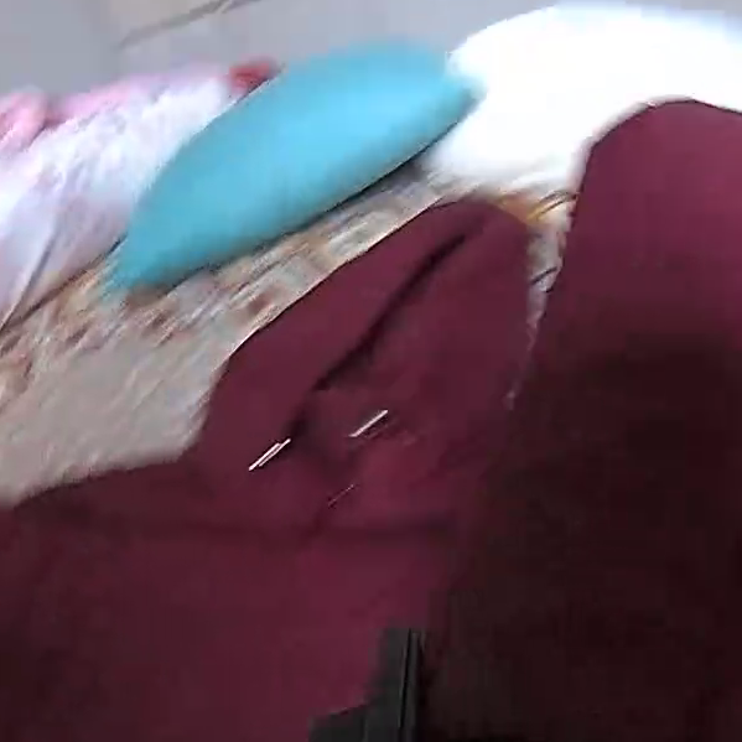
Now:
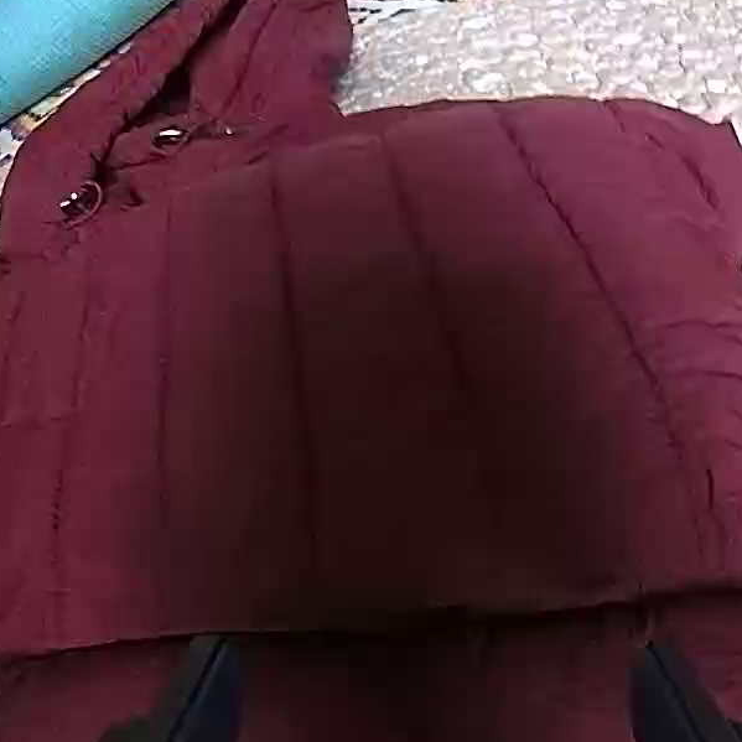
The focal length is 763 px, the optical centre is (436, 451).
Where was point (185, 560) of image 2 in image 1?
out of view
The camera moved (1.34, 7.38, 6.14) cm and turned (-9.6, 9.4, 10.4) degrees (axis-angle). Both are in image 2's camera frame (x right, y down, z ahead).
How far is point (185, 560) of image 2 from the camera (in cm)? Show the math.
In image 1: out of view, so can't triangulate
Depth ≈ 17.6 cm
